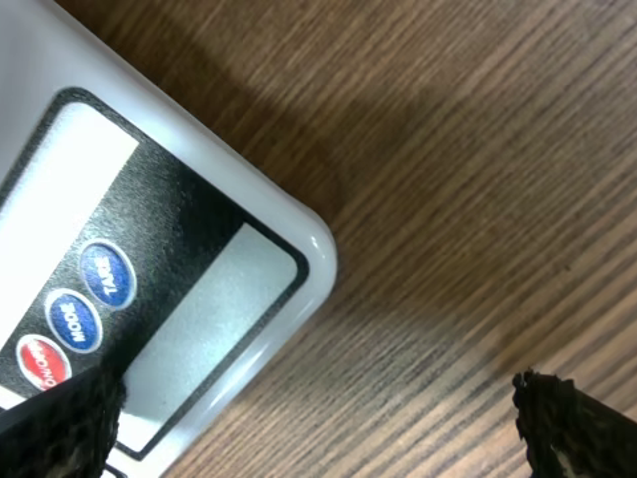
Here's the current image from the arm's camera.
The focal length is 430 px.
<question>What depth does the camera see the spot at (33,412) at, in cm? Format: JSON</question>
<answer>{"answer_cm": 7.1}</answer>
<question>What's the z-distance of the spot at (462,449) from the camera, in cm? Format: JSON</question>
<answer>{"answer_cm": 11.3}</answer>
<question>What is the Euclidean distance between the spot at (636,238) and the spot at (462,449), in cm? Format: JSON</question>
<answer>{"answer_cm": 6.8}</answer>
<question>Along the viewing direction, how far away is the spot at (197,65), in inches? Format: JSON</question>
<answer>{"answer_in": 3.7}</answer>
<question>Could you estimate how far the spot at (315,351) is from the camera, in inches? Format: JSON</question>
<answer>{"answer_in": 4.3}</answer>
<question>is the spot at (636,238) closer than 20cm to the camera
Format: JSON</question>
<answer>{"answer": true}</answer>
